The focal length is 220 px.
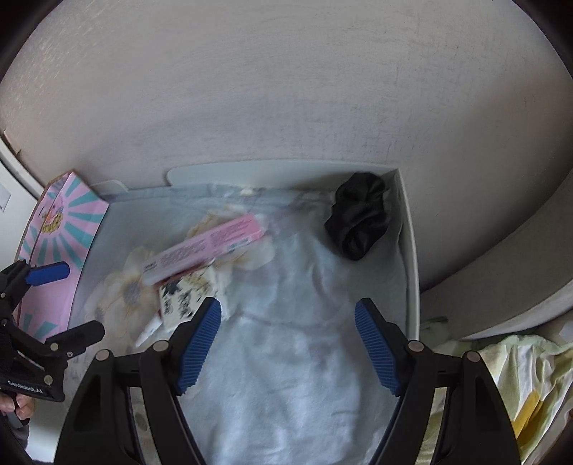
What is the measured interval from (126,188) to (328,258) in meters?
0.326

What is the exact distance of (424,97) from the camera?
12.6 centimetres

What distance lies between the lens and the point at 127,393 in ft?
0.178

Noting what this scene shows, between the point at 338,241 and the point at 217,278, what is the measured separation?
121mm

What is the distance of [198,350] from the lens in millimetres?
79

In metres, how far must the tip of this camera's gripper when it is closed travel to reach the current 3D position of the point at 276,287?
0.080

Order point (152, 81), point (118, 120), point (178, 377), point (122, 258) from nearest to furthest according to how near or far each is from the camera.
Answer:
point (178, 377) < point (152, 81) < point (118, 120) < point (122, 258)

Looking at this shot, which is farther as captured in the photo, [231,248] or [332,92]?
[231,248]

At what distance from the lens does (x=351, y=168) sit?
0.217 m

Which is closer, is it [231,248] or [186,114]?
[186,114]

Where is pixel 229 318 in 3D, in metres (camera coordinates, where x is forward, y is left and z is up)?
(0.200, 0.054, -0.075)

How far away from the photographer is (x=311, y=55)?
117 millimetres

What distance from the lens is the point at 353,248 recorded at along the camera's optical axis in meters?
0.194

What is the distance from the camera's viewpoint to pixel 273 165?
0.229 metres

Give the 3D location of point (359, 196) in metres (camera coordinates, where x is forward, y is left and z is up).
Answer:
(0.193, -0.069, 0.042)

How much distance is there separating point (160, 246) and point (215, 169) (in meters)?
0.121

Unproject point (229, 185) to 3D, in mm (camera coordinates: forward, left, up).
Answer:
(264, 70, 70)

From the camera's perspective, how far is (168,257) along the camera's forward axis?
0.711 ft

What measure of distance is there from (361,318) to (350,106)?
0.531 feet

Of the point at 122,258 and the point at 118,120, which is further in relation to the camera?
the point at 122,258

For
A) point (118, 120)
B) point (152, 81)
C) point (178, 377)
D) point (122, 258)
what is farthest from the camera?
point (122, 258)

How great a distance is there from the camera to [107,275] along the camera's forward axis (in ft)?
0.809

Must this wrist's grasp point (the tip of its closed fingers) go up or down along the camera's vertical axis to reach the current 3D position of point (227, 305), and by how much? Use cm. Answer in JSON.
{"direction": "down", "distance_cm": 2.6}

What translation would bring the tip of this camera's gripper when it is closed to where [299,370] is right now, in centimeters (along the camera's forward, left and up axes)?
(4.2, -1.2, -7.9)

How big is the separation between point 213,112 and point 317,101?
9.4 cm

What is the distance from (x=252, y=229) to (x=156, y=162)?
157 mm

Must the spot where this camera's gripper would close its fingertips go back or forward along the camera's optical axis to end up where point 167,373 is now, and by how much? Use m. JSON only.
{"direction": "back", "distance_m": 0.070}
